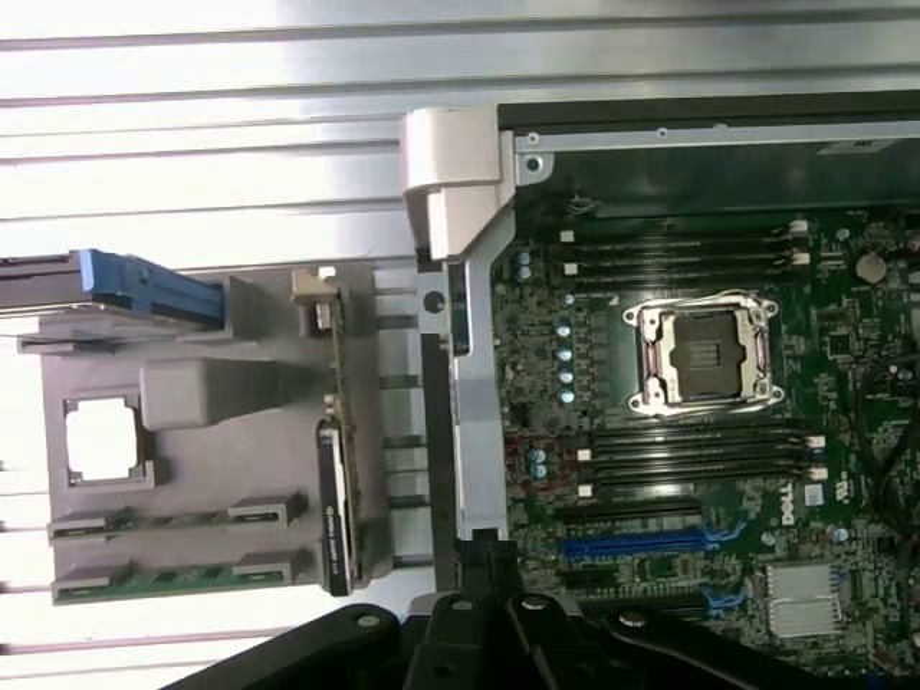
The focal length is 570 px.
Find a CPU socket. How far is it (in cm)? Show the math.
Position in the image: (705, 350)
Edges: (641, 358), (767, 350)
Size in pixels = √((767 - 641)² + (358 - 350)²) = 126 px
Physical size ≈ 8.3 cm
Depth = focal length × physical size / size in pixels = 570 × 8.3 / 126 = 37.5 cm
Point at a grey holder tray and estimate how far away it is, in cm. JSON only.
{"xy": [217, 419], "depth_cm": 24.2}
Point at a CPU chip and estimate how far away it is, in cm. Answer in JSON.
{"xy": [104, 437], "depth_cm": 35.1}
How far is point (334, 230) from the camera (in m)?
0.380
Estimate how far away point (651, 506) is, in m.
0.360
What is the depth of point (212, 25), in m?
0.382
